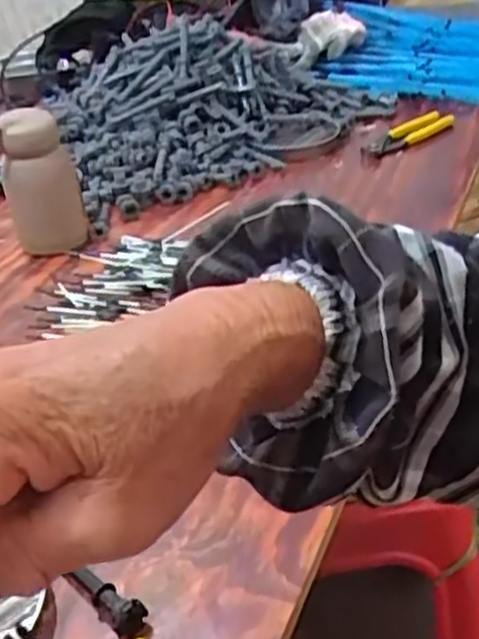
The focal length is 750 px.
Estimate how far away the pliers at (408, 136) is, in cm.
99.8
